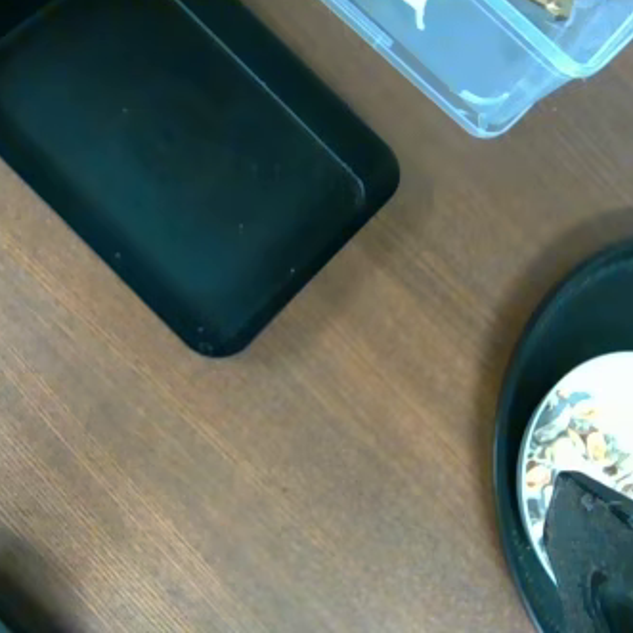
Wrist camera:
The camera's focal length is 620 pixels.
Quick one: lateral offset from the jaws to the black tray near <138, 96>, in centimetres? Left 7.7 centimetres
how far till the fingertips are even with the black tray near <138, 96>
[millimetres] Around 365 millimetres
